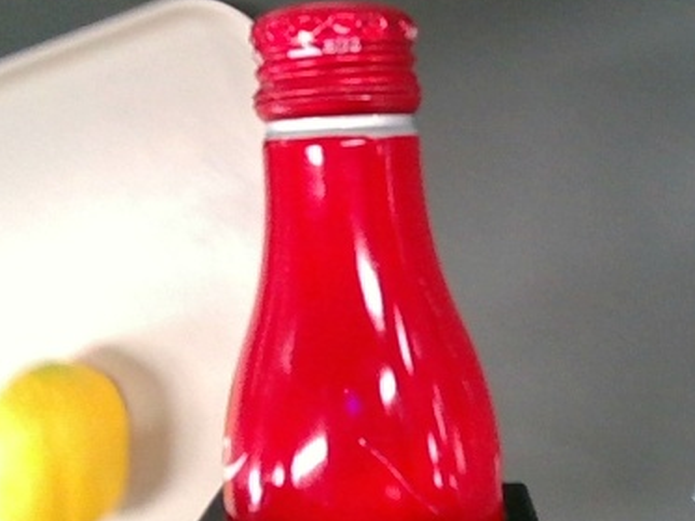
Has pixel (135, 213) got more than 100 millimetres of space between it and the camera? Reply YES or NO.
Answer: YES.
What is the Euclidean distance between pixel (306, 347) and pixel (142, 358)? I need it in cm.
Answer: 22.2 centimetres.
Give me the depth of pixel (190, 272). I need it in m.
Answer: 0.308 metres.
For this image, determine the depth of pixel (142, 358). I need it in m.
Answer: 0.318 metres.
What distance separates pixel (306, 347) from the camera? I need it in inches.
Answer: 4.5 inches.
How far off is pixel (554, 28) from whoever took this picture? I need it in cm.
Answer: 27.9 centimetres.
